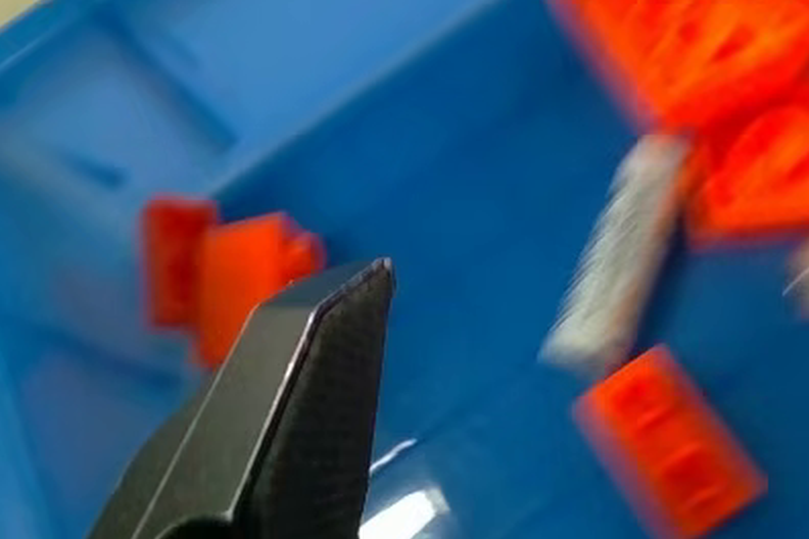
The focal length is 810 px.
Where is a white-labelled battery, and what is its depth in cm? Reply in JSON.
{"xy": [591, 339], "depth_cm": 15.2}
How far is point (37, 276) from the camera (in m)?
0.157
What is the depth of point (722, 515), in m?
0.134
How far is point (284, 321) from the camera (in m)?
0.076
